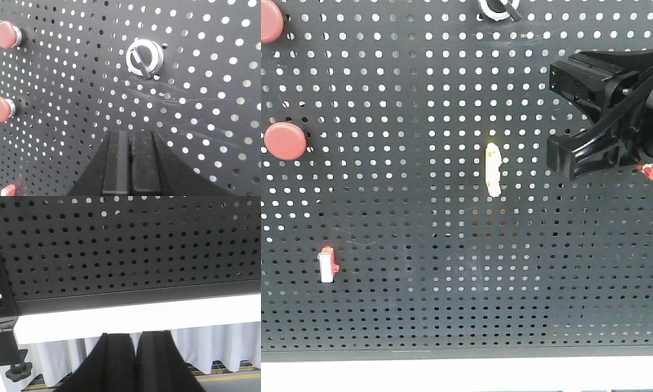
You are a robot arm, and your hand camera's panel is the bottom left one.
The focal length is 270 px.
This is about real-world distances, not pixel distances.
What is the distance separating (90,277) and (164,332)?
0.249 meters

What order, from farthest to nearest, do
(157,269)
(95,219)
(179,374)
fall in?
(157,269) → (95,219) → (179,374)

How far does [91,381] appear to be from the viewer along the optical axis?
0.079 m

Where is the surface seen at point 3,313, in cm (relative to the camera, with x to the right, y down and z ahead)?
(-16.6, 2.5, 35.8)

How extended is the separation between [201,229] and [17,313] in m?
0.263

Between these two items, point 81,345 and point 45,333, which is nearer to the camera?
point 45,333

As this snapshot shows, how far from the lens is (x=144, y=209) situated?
0.315 metres

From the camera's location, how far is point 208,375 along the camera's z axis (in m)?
1.373

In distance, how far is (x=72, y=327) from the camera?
1.167 ft

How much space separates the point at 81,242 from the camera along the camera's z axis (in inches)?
12.85

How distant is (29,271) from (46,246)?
1.60 inches

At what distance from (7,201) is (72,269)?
10.4cm

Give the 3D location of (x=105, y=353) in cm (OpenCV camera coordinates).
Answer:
(-0.9, 2.1, 9.5)

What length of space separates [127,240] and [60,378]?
120.1 cm

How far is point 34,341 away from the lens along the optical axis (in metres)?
0.354

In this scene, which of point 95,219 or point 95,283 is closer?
point 95,219

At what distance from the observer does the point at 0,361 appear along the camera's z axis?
0.358 meters

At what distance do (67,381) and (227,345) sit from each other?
137.6 centimetres

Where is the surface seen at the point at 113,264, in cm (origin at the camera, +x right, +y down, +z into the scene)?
(-2.2, -3.7, 34.2)

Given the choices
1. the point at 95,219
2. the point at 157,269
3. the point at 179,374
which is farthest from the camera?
the point at 157,269

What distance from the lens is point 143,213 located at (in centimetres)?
31.4

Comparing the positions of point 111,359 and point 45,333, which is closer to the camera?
point 111,359

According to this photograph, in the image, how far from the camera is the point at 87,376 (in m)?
0.080
